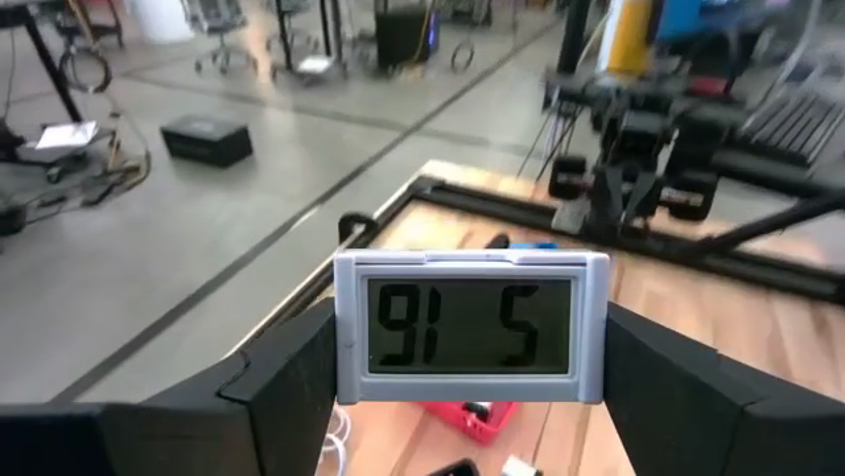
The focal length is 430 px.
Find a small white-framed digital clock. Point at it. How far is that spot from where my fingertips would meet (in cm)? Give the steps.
Where the fingertips would meet: pixel (466, 316), depth ≈ 11.0 cm
Small white-framed digital clock: pixel (470, 324), depth ≈ 9.2 cm
Forward = object depth - fingertip depth = 9.2 - 11.0 = -1.8 cm
Right of the fingertips ≈ -0.1 cm
Down from the fingertips ≈ -0.1 cm
Straight-line distance = sqrt(forward^2 + right^2 + down^2) = sqrt((-1.8)^2 + (-0.1)^2 + (-0.1)^2) = 1.8 cm
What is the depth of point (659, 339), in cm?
8.1
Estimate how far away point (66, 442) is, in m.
0.04
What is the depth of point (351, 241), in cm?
80.4
